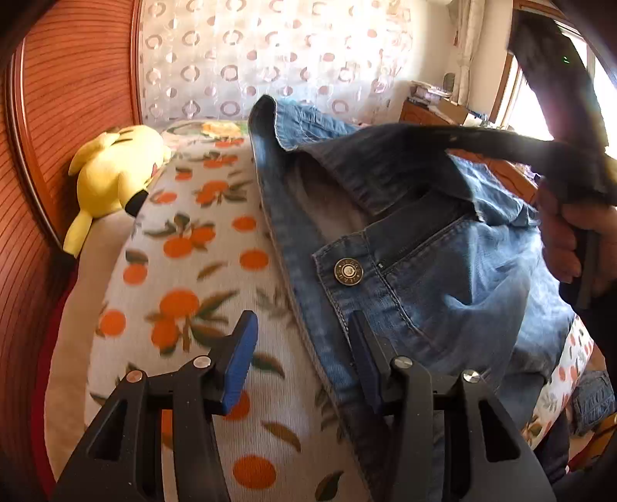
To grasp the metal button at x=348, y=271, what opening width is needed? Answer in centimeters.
I'd say 2.0 centimeters.
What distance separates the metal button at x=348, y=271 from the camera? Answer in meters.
0.153 meters.
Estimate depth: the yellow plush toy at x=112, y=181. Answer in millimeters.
376 millimeters from the camera.
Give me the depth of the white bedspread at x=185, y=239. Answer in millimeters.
Around 165 millimeters.
